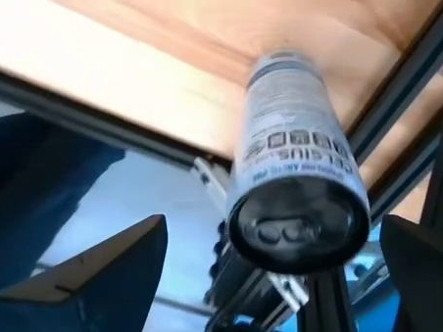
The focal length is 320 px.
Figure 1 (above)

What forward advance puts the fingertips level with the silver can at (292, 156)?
24 millimetres
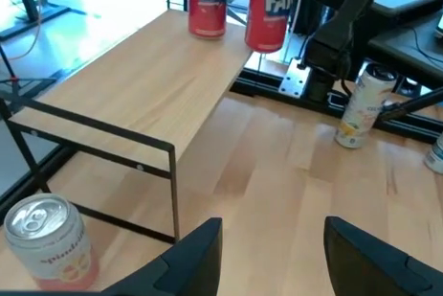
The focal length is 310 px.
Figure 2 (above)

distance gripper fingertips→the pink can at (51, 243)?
262 millimetres
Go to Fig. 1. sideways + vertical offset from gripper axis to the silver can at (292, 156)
7 millimetres to the right / 19 millimetres up
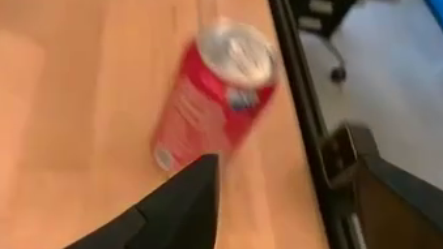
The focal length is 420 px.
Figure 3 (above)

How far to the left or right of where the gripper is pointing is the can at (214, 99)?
30 millimetres to the left
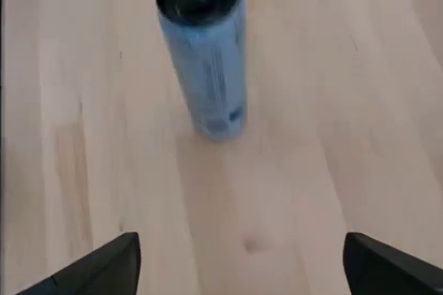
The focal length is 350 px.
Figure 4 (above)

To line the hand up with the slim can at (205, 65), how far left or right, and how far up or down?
16 millimetres to the left / 55 millimetres up
